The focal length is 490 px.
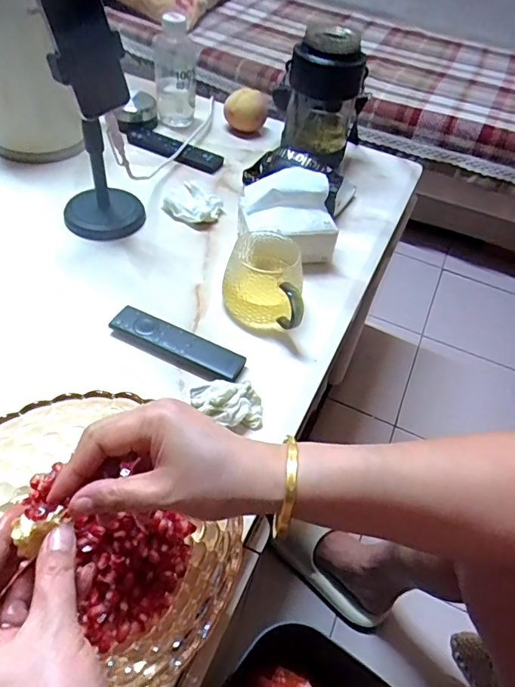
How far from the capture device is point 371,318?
1.295m

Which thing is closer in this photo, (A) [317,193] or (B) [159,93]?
(A) [317,193]

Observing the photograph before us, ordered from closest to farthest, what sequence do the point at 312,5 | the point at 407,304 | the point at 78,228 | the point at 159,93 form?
the point at 78,228 < the point at 159,93 < the point at 407,304 < the point at 312,5

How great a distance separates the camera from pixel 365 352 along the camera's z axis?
4.148 feet

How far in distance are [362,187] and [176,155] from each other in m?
0.317

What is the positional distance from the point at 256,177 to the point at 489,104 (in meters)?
0.947

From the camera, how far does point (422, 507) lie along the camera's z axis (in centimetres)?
32.4

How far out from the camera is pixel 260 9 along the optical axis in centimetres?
158.3

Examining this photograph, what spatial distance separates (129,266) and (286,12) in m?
1.352

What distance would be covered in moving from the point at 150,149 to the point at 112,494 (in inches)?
27.00

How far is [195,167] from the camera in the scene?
0.814 m

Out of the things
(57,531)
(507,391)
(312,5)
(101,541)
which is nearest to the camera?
(57,531)

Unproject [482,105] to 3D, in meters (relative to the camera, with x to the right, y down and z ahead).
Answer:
(0.605, -0.639, 1.323)

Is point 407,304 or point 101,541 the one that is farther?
point 407,304

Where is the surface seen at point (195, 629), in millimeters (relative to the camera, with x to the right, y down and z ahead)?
(-41, 190, 328)

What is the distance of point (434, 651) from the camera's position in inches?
30.52

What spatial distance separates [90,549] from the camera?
376mm

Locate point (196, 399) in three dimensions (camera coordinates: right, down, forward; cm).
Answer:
(-6.3, 5.8, 51.0)

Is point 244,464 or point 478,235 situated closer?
point 244,464

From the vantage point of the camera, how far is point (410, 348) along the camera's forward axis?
124.8 cm

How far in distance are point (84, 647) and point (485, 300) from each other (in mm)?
1449

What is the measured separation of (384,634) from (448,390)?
638mm

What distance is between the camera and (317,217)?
0.646 metres
